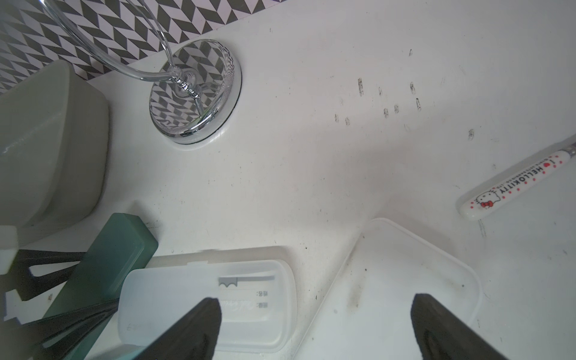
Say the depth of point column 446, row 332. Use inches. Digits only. 2.6
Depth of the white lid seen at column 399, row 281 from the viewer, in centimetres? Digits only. 15.0
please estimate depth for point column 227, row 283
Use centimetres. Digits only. 21.8
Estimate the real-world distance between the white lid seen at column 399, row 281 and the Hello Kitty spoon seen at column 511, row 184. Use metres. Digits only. 0.120
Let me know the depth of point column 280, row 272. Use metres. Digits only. 0.201
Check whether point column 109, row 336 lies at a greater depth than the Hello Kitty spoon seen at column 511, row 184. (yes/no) yes
